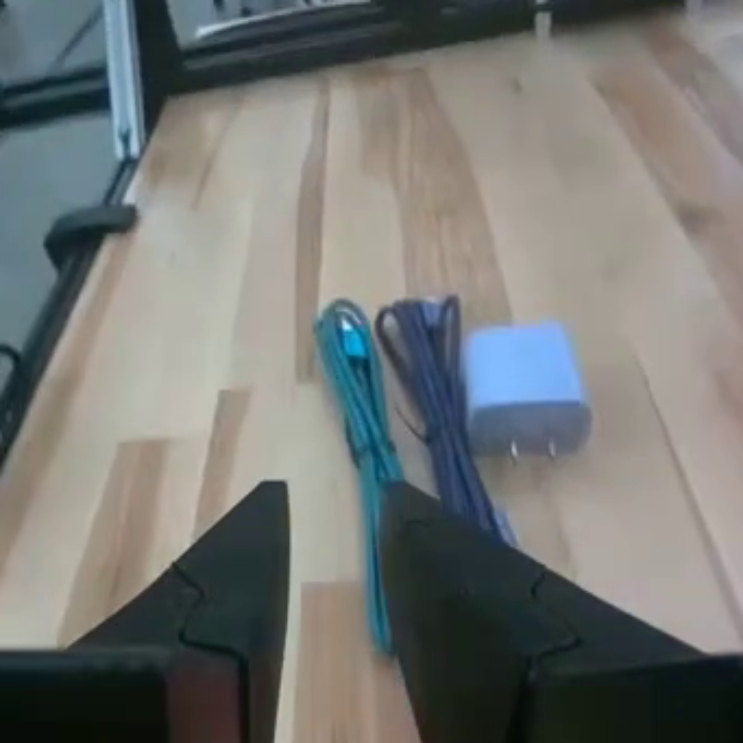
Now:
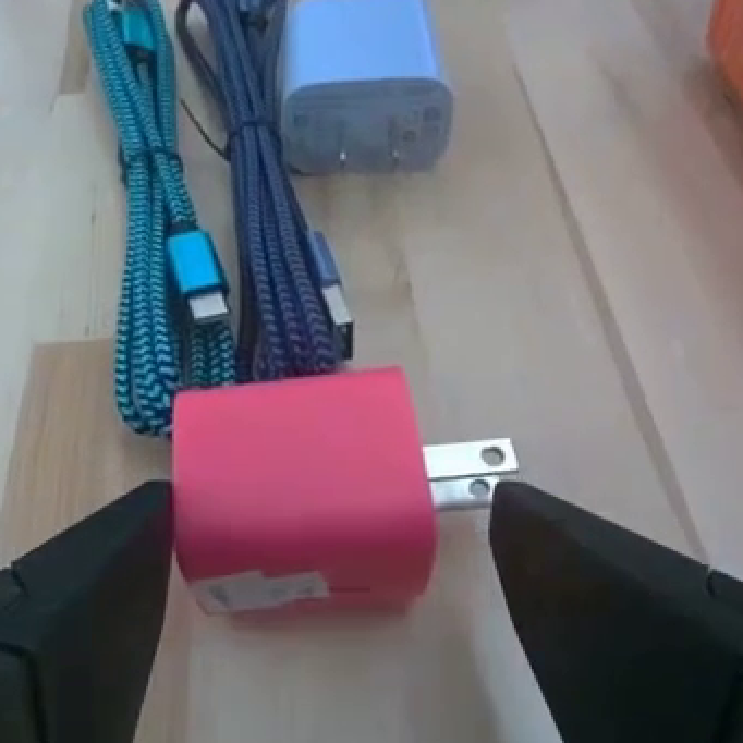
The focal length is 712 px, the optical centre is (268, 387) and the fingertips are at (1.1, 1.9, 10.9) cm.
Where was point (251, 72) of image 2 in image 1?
[440, 379]
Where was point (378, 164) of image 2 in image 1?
[538, 451]
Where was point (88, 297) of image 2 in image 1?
[335, 548]
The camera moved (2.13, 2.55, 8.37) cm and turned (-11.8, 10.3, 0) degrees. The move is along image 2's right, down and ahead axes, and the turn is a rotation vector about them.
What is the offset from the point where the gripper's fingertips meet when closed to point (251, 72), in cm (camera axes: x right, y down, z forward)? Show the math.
In image 1: (440, 379)
Lens distortion: small
With the camera's turn undone = (440, 379) rotated by (11.8, -10.3, 0) degrees = (311, 232)
Disparity in y = 232 - 72 = 160 px
Pixels from centre = 232 - 387 = -155 px
Depth = (focal length * move down - pixels from centre * move ahead) / disparity = (712 * 2.55 - (-155) * 8.37) / 160 = (1815.6 - (-1297.35)) / 160 = 3112.95 / 160 = 19.5 cm
Right of the camera = (x - centre x) * depth / focal length = (251 - 268) * 19.5 / 712 = -0.5 cm
Down from the camera = (y - centre y) * depth / focal length = (72 - 387) * 19.5 / 712 = -8.6 cm
Offset = (right, down, depth) - fingertips = (-0.5, -8.6, 19.5) - (1.1, 1.9, 10.9) = (-1.6, -10.5, 8.6) cm
Between the fingers? no
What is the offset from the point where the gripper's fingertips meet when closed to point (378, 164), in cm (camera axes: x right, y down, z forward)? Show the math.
In image 1: (538, 451)
Lens distortion: small
With the camera's turn undone = (538, 451) rotated by (11.8, -10.3, 0) degrees = (400, 304)
Disparity in y = 304 - 164 = 140 px
Pixels from centre = 304 - 387 = -83 px
Depth = (focal length * move down - pixels from centre * move ahead) / disparity = (712 * 2.55 - (-83) * 8.37) / 140 = (1815.6 - (-694.71)) / 140 = 2510.31 / 140 = 17.9 cm
Right of the camera = (x - centre x) * depth / focal length = (378 - 268) * 17.9 / 712 = 2.8 cm
Down from the camera = (y - centre y) * depth / focal length = (164 - 387) * 17.9 / 712 = -5.6 cm
Offset = (right, down, depth) - fingertips = (2.8, -5.6, 17.9) - (1.1, 1.9, 10.9) = (1.7, -7.5, 7.0) cm
Between the fingers? no
